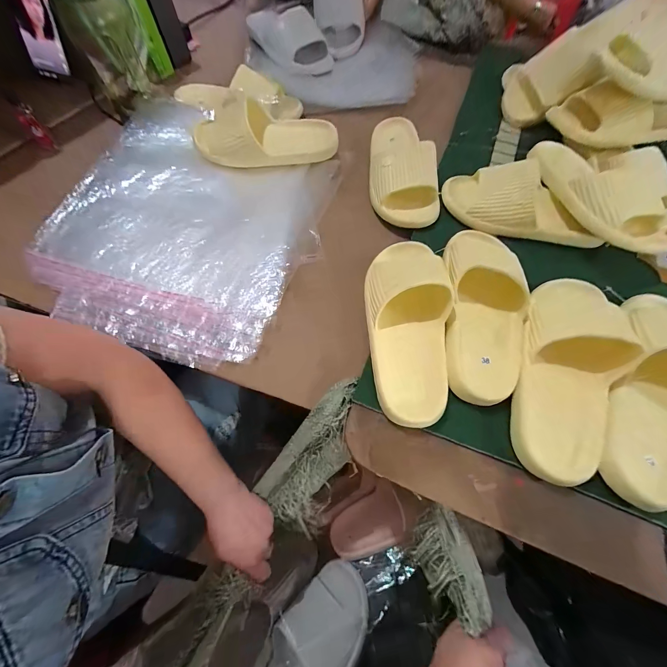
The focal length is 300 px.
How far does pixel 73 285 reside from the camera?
423 millimetres

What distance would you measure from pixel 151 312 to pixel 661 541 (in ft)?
2.134

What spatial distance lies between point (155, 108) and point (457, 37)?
0.648 meters

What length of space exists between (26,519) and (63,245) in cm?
41.2

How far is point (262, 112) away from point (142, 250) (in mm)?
319

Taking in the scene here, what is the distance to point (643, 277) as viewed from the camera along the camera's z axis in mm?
432

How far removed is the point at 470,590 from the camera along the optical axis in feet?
1.255

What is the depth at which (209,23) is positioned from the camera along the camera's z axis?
0.692 metres

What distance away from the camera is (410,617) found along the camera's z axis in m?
0.533

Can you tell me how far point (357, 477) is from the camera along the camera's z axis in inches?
24.86

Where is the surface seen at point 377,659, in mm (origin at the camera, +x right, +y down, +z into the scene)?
(73, 543, 495)

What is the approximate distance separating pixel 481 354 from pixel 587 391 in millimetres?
120

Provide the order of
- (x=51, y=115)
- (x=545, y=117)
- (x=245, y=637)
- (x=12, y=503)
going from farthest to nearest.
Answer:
(x=51, y=115) → (x=245, y=637) → (x=545, y=117) → (x=12, y=503)

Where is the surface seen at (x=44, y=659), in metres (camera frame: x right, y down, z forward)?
(-0.166, 0.187, 0.170)

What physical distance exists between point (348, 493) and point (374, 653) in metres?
0.241

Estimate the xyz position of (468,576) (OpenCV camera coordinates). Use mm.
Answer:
(171, 309, 378)

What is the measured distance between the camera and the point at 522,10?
667 mm

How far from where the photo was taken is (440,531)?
0.371 m

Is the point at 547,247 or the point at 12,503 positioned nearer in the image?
the point at 12,503

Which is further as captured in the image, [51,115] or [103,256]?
[51,115]

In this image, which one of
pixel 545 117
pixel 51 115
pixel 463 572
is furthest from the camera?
pixel 51 115

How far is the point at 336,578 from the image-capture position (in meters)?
0.533
